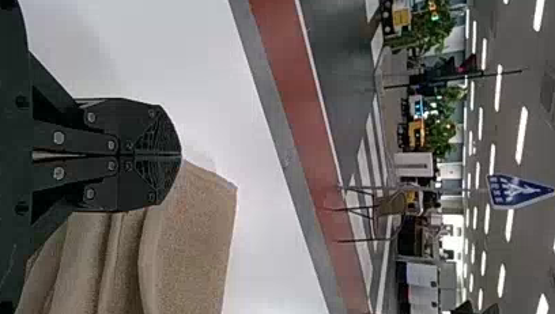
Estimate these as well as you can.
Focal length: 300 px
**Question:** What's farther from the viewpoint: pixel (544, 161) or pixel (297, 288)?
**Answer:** Pixel (544, 161) is farther.

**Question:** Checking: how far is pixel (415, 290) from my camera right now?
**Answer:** Depth: 783 cm.

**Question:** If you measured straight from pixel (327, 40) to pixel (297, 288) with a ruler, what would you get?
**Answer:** About 347 cm.

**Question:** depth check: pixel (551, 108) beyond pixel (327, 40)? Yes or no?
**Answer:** yes

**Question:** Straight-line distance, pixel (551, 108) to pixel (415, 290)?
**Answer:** Around 552 cm.

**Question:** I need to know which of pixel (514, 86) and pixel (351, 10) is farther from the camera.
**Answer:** My answer is pixel (514, 86).

